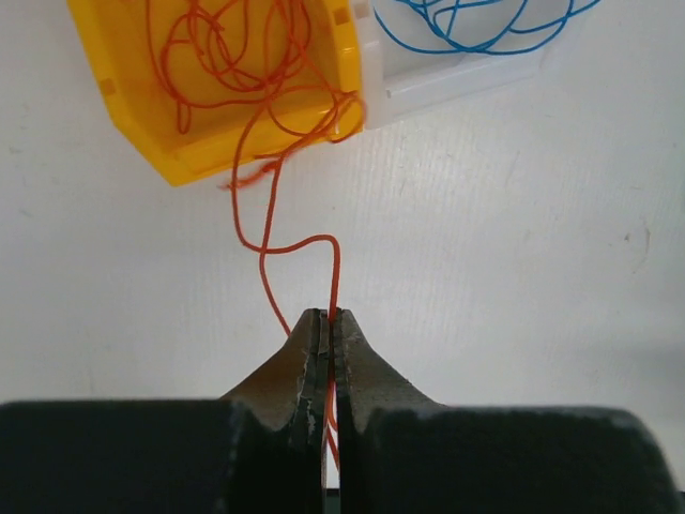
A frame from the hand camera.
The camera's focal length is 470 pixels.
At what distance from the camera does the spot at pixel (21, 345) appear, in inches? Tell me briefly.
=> Maybe 12.9 inches.
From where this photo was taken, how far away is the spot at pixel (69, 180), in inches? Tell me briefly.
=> 11.8 inches or so.
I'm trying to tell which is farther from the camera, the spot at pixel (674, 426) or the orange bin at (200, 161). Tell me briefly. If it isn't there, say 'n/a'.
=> the spot at pixel (674, 426)
